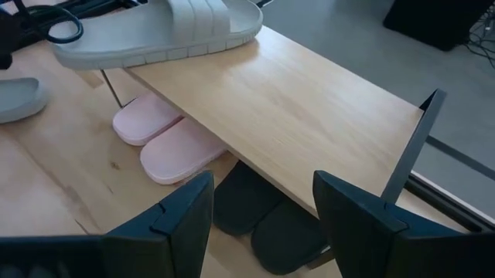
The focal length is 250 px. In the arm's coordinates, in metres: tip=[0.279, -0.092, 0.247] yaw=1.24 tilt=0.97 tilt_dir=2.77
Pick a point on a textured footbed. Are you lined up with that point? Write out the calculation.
Textured footbed: pixel (147, 116)
Spot straight below the gripper: (245, 268)
Error right in the image ≈ -0.167 m
Error up in the image ≈ 0.224 m
Image right, in the arm's axes = (cos(yaw), sin(yaw)) = (cos(1.24), sin(1.24)) = (0.325, 0.946)
Image up, in the arm's axes = (-sin(yaw), cos(yaw)) = (-0.946, 0.325)
Move = error right × image right + error up × image up = -0.167 × (0.325, 0.946) + 0.224 × (-0.946, 0.325) = (-0.266, -0.085) m
Target = tip + move = (0.279, -0.092) + (-0.266, -0.085) = (0.013, -0.177) m
Distance to move = √((-0.266)² + (-0.085)²) = 0.279 m
Lined up (within 0.02 m)? 0.279 ≥ 0.02, so no
